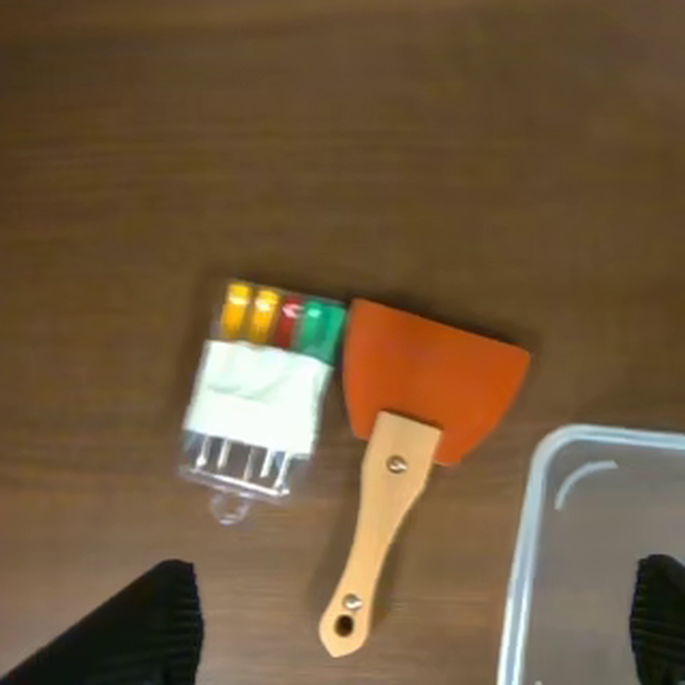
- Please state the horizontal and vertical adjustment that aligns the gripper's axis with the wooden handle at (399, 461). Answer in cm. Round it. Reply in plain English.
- Aligning the claw with the wooden handle at (399, 461) in the gripper's frame takes 1 cm to the left and 14 cm down.
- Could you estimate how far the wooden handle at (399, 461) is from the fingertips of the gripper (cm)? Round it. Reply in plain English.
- Measured at the fingertips, my distance to the wooden handle at (399, 461) is 28 cm.
